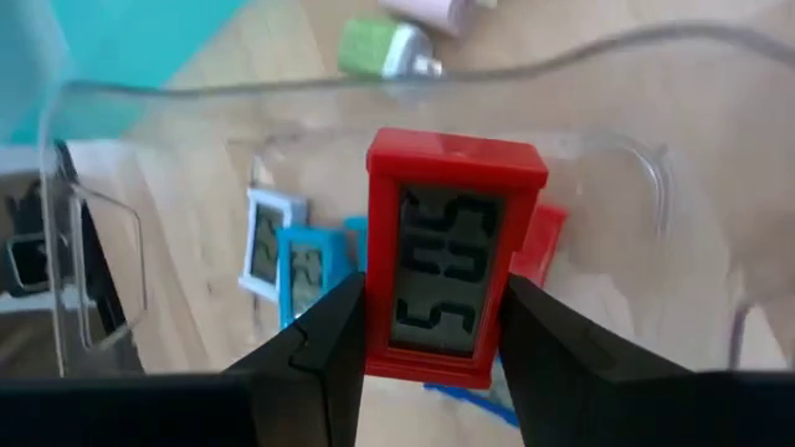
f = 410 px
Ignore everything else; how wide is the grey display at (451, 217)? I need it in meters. 0.020
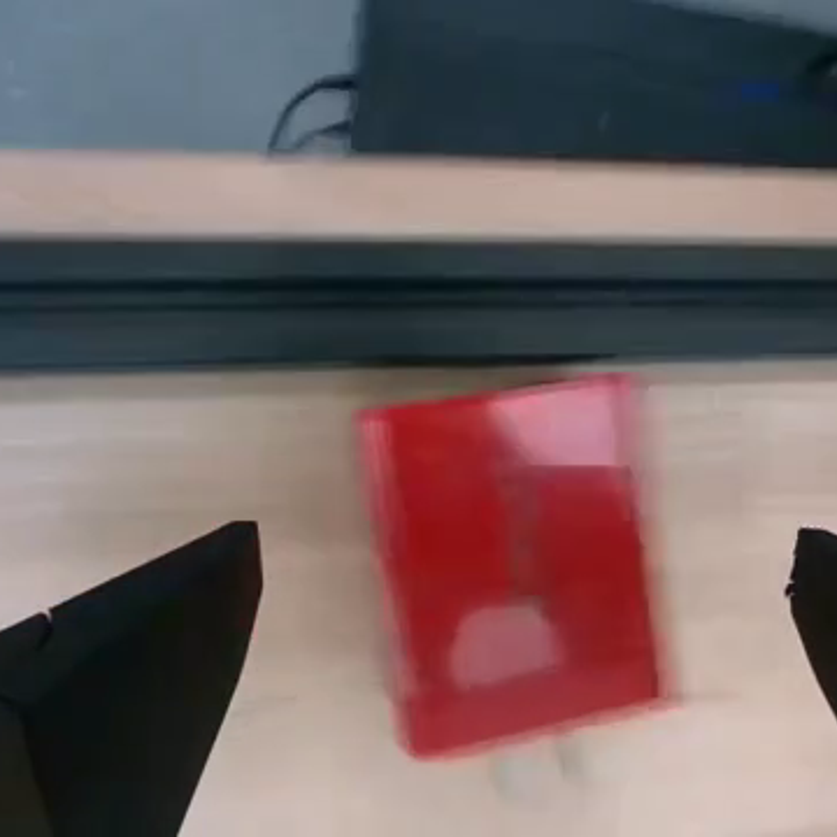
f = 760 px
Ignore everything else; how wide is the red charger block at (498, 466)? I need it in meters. 0.043
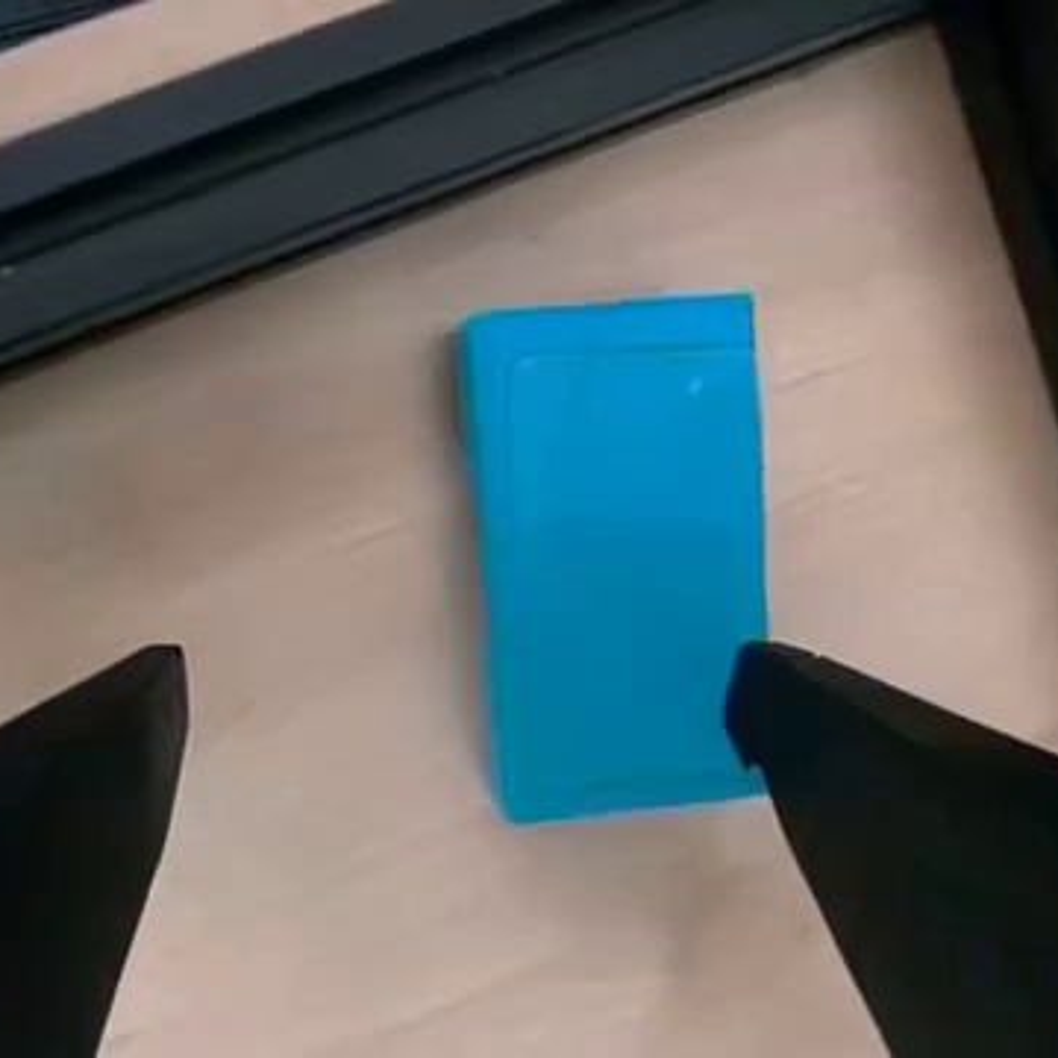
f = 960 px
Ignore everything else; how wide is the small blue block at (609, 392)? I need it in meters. 0.036
